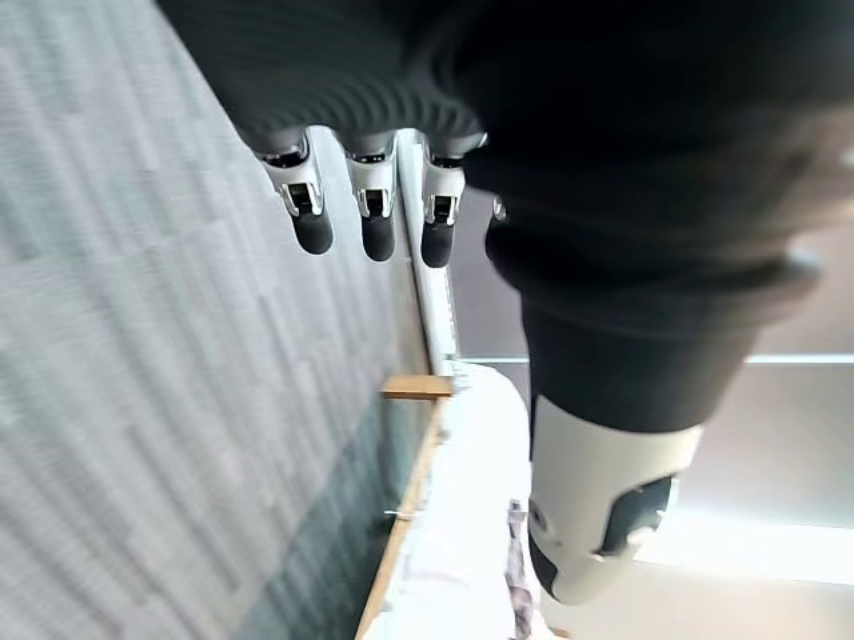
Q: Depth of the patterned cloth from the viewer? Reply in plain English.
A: 0.98 meters, roughly.
